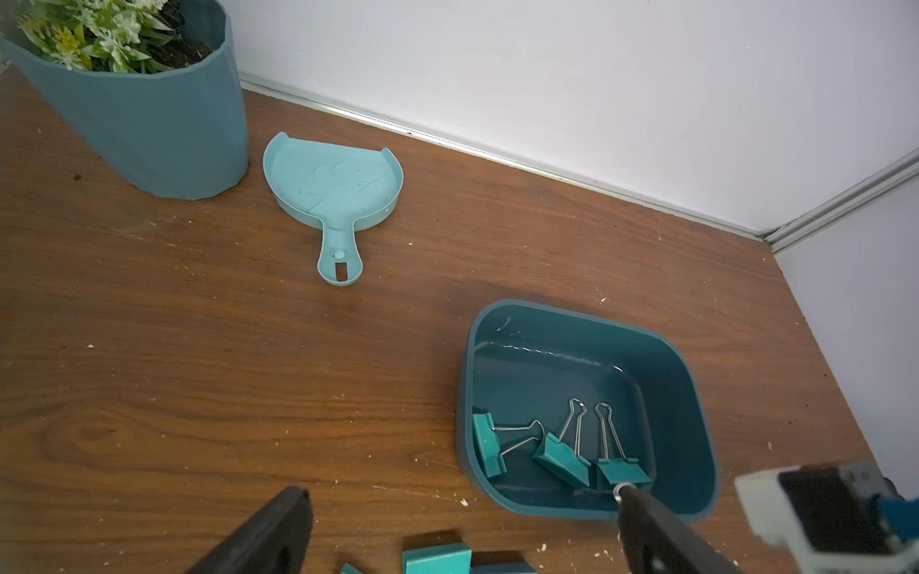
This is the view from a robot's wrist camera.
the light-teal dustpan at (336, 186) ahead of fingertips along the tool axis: 32.3 centimetres
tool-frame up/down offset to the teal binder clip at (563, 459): down by 17.2 centimetres
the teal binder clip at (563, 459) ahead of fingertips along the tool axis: 15.0 centimetres
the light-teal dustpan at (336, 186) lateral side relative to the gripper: left
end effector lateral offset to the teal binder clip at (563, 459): right by 9.8 centimetres
